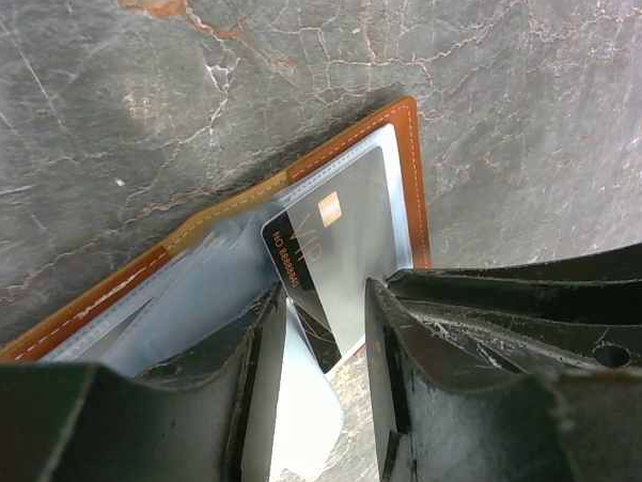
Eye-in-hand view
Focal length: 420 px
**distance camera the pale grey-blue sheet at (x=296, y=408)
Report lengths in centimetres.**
15.9 cm

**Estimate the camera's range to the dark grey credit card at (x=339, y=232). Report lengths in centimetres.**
14.9 cm

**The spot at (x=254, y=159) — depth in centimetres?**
13.1 cm

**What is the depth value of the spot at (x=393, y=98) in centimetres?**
15.6 cm

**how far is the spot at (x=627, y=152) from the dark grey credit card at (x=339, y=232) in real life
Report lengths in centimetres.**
31.1 cm

